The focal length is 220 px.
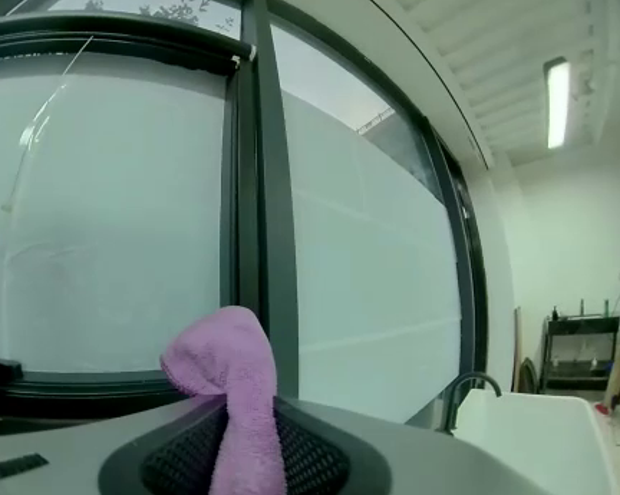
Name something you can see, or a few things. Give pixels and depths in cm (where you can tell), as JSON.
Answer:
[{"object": "dark vertical mullion", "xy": [266, 198], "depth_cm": 37.3}, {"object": "cloth", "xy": [233, 399], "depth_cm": 8.2}, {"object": "rail", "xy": [65, 388]}]

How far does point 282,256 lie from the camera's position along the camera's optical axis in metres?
0.374

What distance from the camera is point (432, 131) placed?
1.412 meters

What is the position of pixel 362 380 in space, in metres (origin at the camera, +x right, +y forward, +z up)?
(0.154, 0.514, -0.344)

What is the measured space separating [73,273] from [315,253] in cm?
47.0

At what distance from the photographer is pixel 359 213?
0.650 m

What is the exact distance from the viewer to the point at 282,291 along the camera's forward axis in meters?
0.358

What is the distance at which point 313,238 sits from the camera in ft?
1.644

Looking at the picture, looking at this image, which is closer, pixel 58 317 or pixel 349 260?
pixel 58 317

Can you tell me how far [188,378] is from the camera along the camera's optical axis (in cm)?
8.6

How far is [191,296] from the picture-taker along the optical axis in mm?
333

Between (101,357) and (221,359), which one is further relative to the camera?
(101,357)

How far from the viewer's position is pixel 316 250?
499 millimetres

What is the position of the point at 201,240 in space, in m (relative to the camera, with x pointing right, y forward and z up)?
(-0.199, 0.372, 0.019)

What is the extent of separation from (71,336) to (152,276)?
172mm

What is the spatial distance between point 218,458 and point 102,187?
44.4 cm

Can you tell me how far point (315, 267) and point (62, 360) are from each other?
51.2cm

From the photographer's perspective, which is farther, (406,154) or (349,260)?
(406,154)
